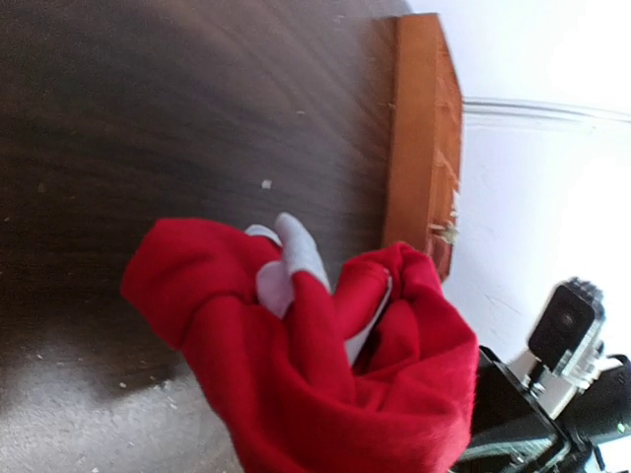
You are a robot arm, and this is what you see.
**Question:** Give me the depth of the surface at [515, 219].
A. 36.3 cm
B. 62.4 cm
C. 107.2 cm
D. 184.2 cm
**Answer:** B.

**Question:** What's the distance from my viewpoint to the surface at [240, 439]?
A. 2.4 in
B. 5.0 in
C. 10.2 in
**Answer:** A.

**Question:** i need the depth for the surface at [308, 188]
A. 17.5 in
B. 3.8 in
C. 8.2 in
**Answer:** C.

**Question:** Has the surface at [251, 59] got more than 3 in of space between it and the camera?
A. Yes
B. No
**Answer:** A.

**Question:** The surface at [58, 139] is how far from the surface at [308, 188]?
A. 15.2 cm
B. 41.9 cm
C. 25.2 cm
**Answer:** A.

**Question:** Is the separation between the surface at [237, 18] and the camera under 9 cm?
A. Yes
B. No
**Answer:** B.

